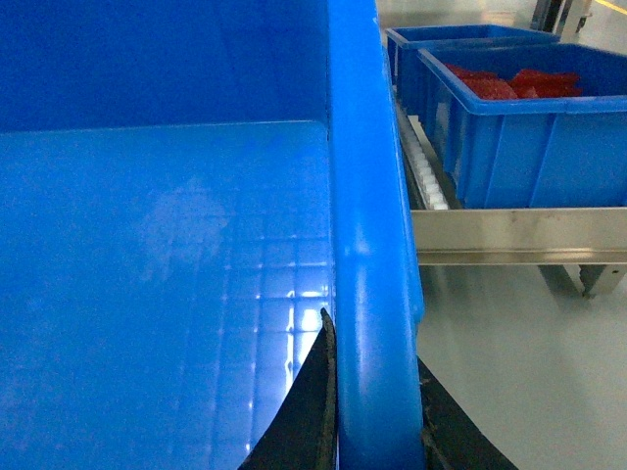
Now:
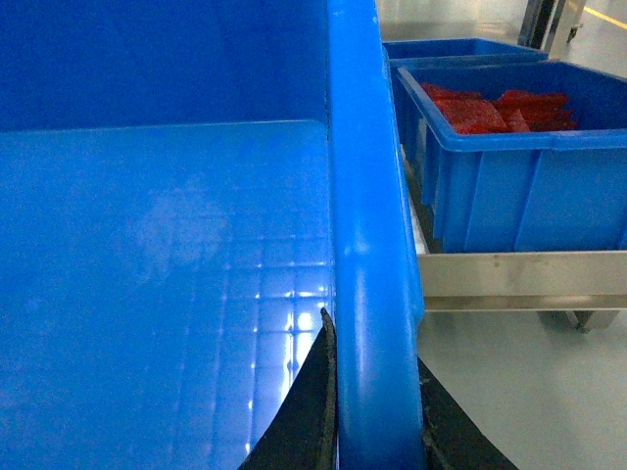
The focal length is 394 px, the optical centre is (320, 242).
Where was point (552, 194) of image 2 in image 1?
[565, 155]
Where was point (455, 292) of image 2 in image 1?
[475, 245]
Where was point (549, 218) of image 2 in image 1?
[561, 178]
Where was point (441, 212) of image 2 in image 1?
[464, 174]
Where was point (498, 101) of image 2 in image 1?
[513, 80]
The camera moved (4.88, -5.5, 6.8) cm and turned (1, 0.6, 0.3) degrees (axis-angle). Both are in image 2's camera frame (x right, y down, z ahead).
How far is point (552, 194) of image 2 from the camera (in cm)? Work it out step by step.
Same point in image 1: (565, 155)
Lens distortion: small
Corrected for the turn = (565, 155) rotated by (-1, -0.6, -0.3) degrees = (558, 161)
Shift in y = 161 - 194 = -33 px
Pixels from centre = 161 - 242 = -81 px
Depth = (focal length * move down - pixels from centre * move ahead) / shift = (394 * (-5.5) - (-81) * 6.8) / (-33) = (-2167 - (-550.8)) / (-33) = -1616.2 / (-33) = 49.0 cm
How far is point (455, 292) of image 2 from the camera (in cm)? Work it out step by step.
Same point in image 1: (475, 245)
Lens distortion: small
Corrected for the turn = (475, 245) rotated by (-1, -0.6, -0.3) degrees = (470, 251)
Shift in y = 251 - 292 = -41 px
Pixels from centre = 251 - 242 = 9 px
Depth = (focal length * move down - pixels from centre * move ahead) / shift = (394 * (-5.5) - 9 * 6.8) / (-41) = (-2167 - 61.2) / (-41) = -2228.2 / (-41) = 54.3 cm
